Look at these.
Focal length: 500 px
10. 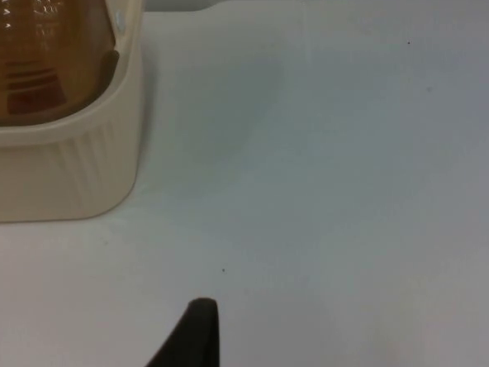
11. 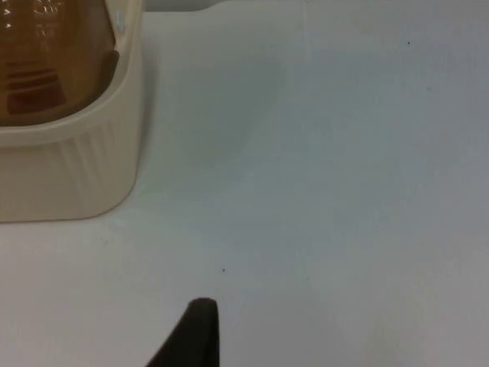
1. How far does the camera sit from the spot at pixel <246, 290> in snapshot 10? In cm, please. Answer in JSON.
{"answer_cm": 41.9}
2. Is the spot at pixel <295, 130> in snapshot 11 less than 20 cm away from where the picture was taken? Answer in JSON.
{"answer": false}
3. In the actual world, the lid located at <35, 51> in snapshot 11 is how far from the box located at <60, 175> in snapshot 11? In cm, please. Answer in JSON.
{"answer_cm": 10.1}
